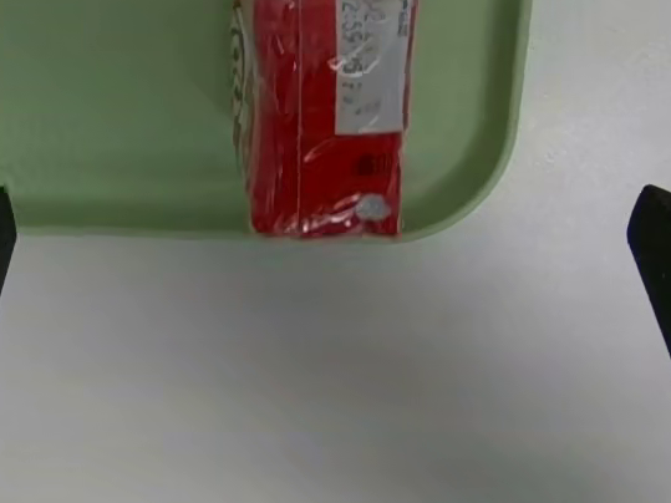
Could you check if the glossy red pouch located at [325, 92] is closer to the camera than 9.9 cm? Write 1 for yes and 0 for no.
0
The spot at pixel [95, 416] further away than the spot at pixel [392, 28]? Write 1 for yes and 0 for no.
1
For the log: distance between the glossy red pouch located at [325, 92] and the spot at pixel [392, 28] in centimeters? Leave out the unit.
1.5
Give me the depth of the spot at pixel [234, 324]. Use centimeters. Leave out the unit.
25.7
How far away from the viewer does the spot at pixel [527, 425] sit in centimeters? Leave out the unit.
27.2
